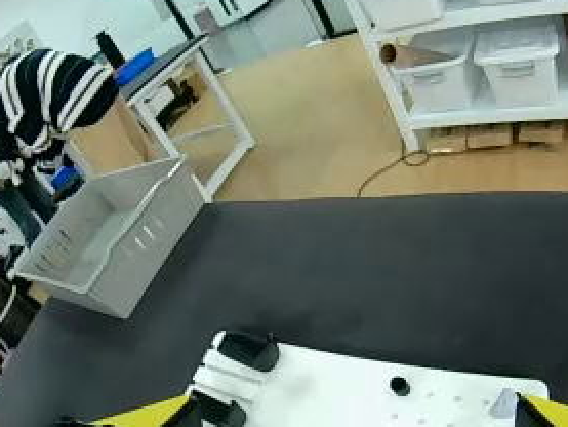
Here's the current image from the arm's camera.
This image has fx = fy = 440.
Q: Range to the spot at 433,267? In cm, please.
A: I'd estimate 34.3 cm.
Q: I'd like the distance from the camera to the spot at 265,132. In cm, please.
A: About 269.7 cm.
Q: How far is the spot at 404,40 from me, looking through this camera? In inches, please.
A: It's about 59.9 in away.
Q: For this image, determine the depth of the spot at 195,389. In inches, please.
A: The camera is 14.5 in from the spot at 195,389.
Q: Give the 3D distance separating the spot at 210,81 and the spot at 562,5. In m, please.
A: The distance is about 1.738 m.
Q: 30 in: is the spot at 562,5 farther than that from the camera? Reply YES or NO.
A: YES
